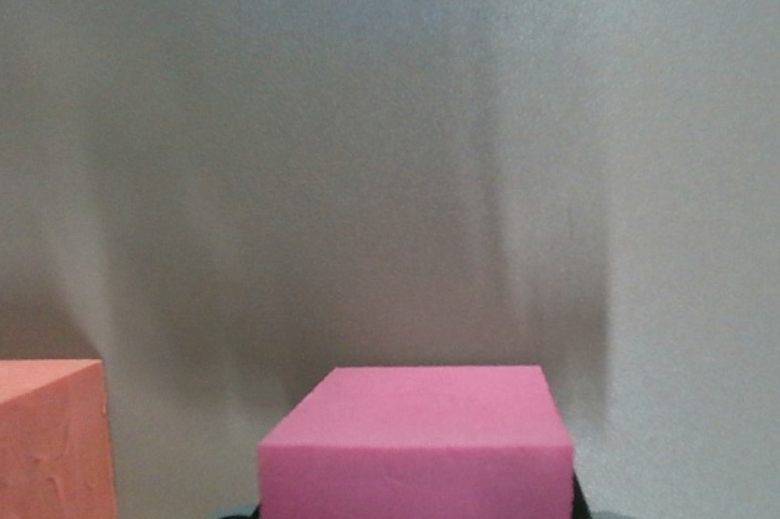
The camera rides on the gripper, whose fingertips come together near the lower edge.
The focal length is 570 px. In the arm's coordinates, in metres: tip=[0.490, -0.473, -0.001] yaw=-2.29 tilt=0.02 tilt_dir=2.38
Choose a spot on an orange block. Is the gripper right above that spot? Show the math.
Orange block: at (56, 496)
Going straight down, the gripper lands at: (433, 496)
Error right in the picture ~ -0.099 m
Error up in the picture ~ 0.007 m
Picture right, in the arm's axes = (cos(yaw), sin(yaw)) = (cos(-2.29), sin(-2.29)) = (-0.659, -0.752)
Picture up, in the arm's axes = (-sin(yaw), cos(yaw)) = (0.752, -0.659)
Move = error right * picture right + error up * picture up = -0.099 * (-0.659, -0.752) + 0.007 * (0.752, -0.659) = (0.071, 0.070) m
New position = tip + move = (0.490, -0.473) + (0.071, 0.070) = (0.561, -0.403) m
Length of the move = sqrt(0.071**2 + 0.070**2) = 0.100 m
Lined up (within 0.02 m)? 0.100 >= 0.02, so no
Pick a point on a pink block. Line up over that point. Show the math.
Pink block: at (417, 484)
Going straight down, the gripper lands at: (433, 496)
Error right in the picture ~ 0.001 m
Error up in the picture ~ 0.029 m
Picture right, in the arm's axes = (cos(yaw), sin(yaw)) = (cos(-2.29), sin(-2.29)) = (-0.659, -0.752)
Picture up, in the arm's axes = (-sin(yaw), cos(yaw)) = (0.752, -0.659)
Move = error right * picture right + error up * picture up = 0.001 * (-0.659, -0.752) + 0.029 * (0.752, -0.659) = (0.021, -0.020) m
New position = tip + move = (0.490, -0.473) + (0.021, -0.020) = (0.511, -0.493) m
Length of the move = sqrt(0.021**2 + (-0.020)**2) = 0.029 m
Already lined up (within 0.02 m)? 0.029 >= 0.02, so no
